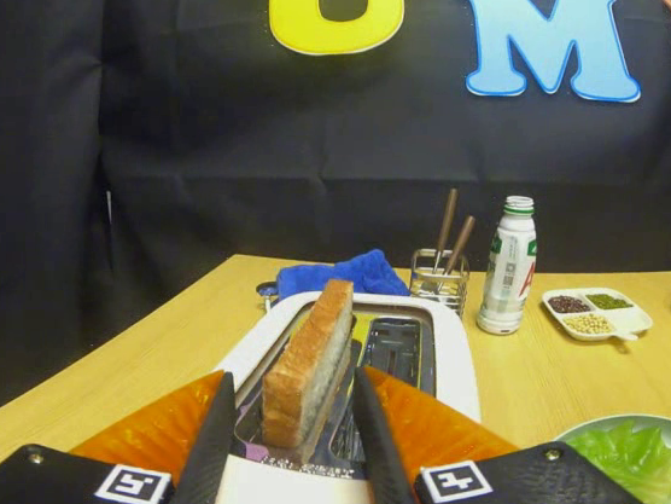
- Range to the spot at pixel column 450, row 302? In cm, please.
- Depth: 51.9 cm.
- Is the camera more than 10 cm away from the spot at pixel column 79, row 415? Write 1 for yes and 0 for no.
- 1
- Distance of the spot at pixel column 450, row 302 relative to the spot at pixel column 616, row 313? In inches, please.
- Roughly 11.3 in in a straight line.
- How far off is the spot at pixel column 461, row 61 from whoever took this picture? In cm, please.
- Somewhere near 62.8 cm.
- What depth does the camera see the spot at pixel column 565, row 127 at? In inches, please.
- Estimated at 24.2 in.
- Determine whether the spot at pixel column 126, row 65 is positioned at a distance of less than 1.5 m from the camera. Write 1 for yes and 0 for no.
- 1
